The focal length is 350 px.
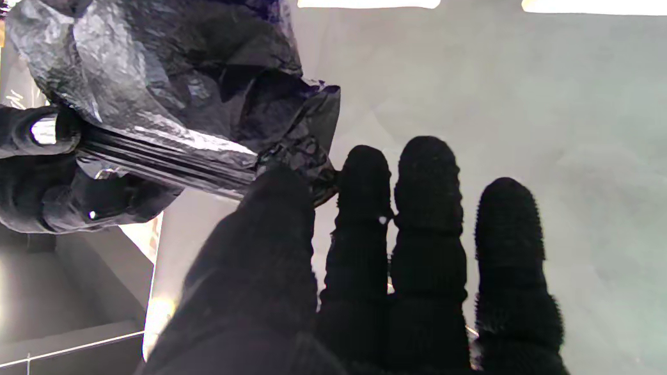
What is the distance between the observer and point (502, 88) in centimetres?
48.0

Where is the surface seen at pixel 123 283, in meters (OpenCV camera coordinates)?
(-2.141, 0.978, 3.627)

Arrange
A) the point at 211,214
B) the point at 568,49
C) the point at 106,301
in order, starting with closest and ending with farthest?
the point at 568,49, the point at 211,214, the point at 106,301

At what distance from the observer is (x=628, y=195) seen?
381 mm

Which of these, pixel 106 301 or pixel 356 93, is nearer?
pixel 356 93

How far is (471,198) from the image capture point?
0.500 metres

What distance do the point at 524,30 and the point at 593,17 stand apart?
0.078m

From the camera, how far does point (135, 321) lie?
345.1 cm

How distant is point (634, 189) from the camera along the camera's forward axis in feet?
1.241

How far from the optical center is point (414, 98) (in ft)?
1.831

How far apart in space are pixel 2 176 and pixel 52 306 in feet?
14.776

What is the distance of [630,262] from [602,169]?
108mm

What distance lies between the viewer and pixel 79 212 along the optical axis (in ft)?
0.659

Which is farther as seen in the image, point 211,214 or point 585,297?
point 211,214

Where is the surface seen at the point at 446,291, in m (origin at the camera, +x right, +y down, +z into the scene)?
(0.034, 0.031, 0.103)

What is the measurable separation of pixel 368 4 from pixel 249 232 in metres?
0.646

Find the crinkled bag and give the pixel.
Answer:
(159, 69)

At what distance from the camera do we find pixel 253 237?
3.05 inches
